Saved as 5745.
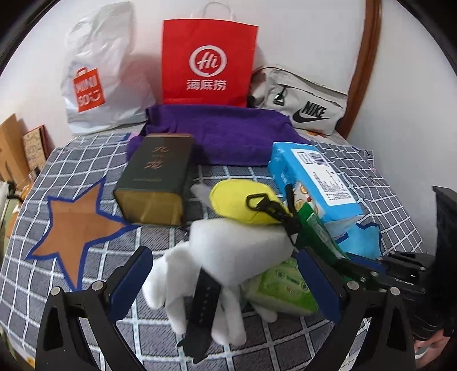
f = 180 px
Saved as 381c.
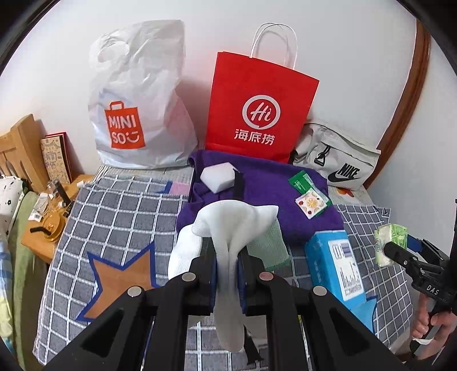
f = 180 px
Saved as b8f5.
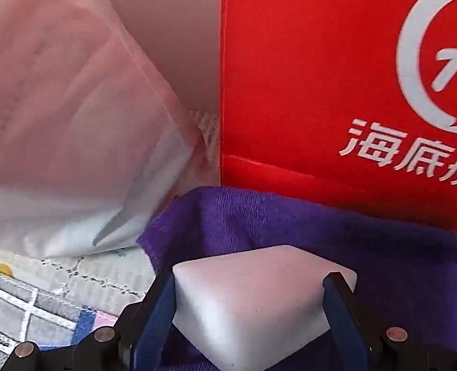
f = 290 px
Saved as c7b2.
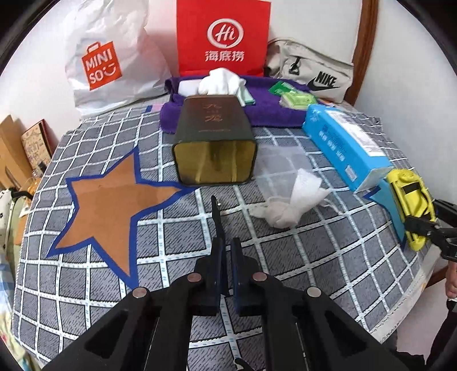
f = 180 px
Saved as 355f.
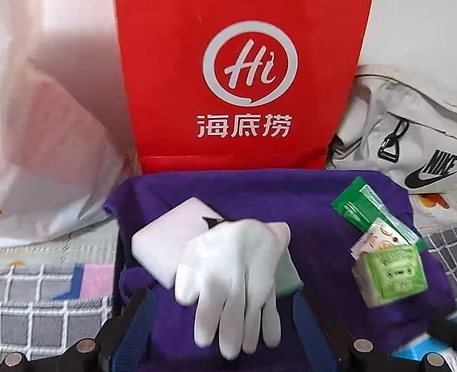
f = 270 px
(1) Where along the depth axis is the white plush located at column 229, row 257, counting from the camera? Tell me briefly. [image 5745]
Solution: Around 107 mm.
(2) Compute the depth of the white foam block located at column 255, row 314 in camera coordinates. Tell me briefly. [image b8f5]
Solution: 93 mm, roughly.
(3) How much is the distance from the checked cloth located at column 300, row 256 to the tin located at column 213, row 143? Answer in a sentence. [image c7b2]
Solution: That's roughly 133 mm.
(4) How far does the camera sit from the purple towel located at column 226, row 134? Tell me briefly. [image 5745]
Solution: Estimated at 365 mm.
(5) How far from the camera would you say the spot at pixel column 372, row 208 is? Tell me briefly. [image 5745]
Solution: About 270 mm from the camera.
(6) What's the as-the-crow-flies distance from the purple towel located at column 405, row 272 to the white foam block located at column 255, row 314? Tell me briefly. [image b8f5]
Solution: Close to 149 mm.
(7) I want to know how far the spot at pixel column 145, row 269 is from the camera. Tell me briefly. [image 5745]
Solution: 91 mm, roughly.
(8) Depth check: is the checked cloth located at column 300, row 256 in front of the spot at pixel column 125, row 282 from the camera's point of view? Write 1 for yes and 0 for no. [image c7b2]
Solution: 0
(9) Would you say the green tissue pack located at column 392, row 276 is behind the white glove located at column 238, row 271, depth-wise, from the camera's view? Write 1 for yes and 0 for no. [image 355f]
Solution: 1
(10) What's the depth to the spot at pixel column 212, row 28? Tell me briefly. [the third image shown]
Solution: Approximately 201 mm.
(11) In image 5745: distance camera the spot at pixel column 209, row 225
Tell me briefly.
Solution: Roughly 125 mm from the viewpoint.
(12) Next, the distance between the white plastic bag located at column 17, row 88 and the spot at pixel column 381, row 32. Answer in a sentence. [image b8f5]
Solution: That's roughly 136 mm.
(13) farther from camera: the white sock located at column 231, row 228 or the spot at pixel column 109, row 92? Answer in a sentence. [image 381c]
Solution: The spot at pixel column 109, row 92 is further.
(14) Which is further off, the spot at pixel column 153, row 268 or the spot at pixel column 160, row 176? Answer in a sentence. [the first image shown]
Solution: I think the spot at pixel column 160, row 176.
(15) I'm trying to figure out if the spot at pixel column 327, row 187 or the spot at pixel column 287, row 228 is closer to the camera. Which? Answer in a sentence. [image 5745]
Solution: That's the spot at pixel column 287, row 228.
